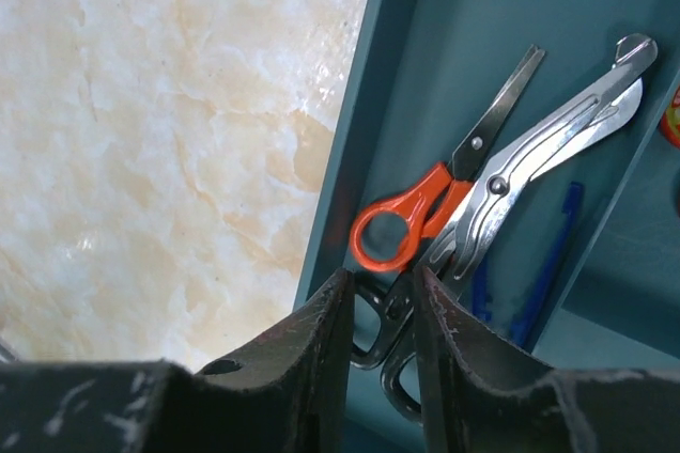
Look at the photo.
### How far should the hand move laterally to line up with the teal compartment tray located at (x=460, y=13)? Report lengths in cm. No need to be exact. Format: JSON Positive means left.
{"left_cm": -2}

### How far should the hand move laterally to line up with the scissors located at (x=447, y=180)? Report lengths in cm. No need to be exact. Format: JSON Positive means left.
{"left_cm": -2}

### how much further forward from fingertips to the teal compartment tray located at (x=460, y=13)
Report lengths in cm. No need to be exact. Format: JSON
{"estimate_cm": 6}

### What distance separates the scissors located at (x=447, y=180) from the camera? Report lengths in cm. No need to be exact. Format: JSON
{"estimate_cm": 15}

